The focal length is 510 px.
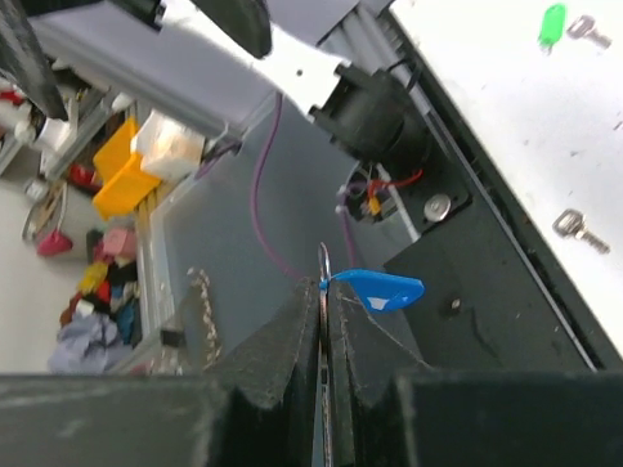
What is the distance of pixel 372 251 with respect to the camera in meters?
0.584

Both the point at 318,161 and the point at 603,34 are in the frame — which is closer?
the point at 603,34

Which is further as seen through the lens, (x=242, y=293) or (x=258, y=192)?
(x=258, y=192)

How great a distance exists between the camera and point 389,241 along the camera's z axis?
572 mm

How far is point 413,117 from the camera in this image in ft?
1.746

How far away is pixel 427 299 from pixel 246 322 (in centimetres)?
27.6

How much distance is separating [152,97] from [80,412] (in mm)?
772

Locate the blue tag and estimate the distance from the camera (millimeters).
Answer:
(375,292), 171 millimeters

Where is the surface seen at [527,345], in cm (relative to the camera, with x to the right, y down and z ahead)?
(18.8, 9.8, 43.4)

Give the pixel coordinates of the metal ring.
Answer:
[323, 263]

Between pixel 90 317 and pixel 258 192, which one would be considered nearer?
pixel 258 192

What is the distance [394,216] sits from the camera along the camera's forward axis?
0.578 meters

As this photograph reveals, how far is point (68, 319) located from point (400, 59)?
2328mm

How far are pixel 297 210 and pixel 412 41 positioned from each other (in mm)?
267

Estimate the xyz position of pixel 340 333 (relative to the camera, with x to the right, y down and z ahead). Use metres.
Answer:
(0.006, 0.020, 0.100)

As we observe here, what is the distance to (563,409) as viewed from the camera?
3.2 cm

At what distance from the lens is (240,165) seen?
0.820 m

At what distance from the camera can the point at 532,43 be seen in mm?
523

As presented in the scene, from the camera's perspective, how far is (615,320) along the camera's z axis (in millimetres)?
394
